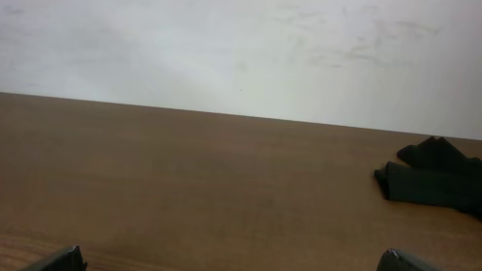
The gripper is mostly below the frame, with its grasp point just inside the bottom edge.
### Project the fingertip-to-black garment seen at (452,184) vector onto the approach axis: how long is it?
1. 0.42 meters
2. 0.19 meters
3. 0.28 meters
3

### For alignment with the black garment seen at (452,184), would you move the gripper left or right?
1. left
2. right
2

